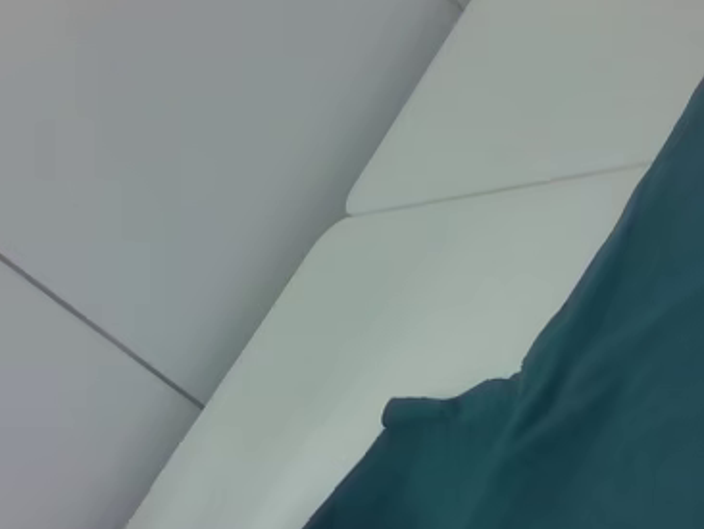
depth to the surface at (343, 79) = 36.7 in
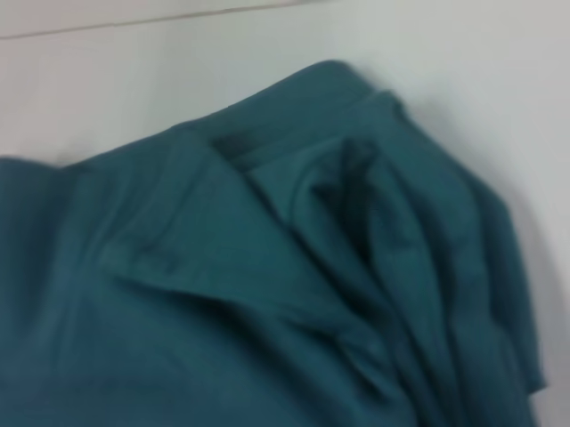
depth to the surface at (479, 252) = 9.2 in
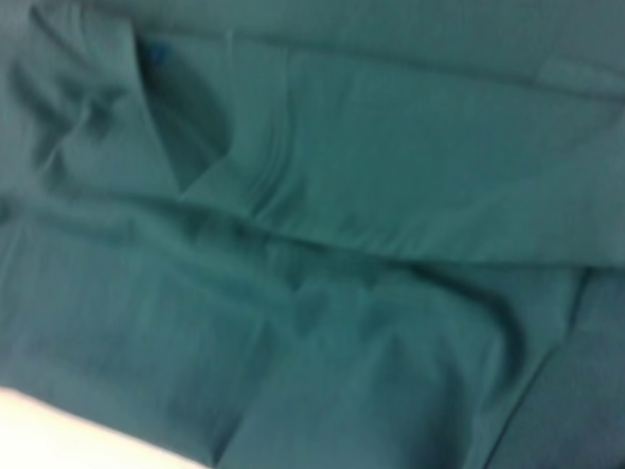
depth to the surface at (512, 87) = 10.0 in
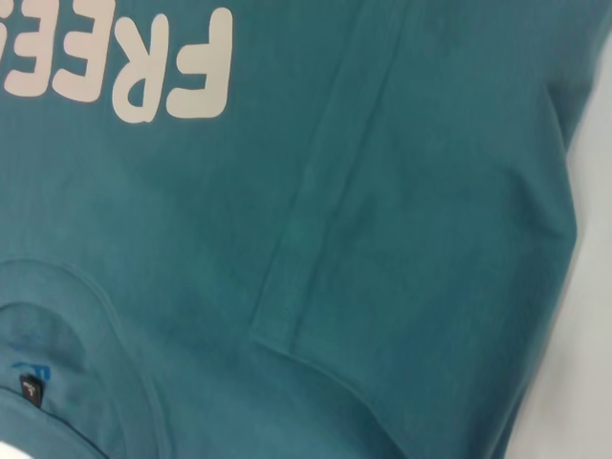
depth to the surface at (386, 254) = 9.5 in
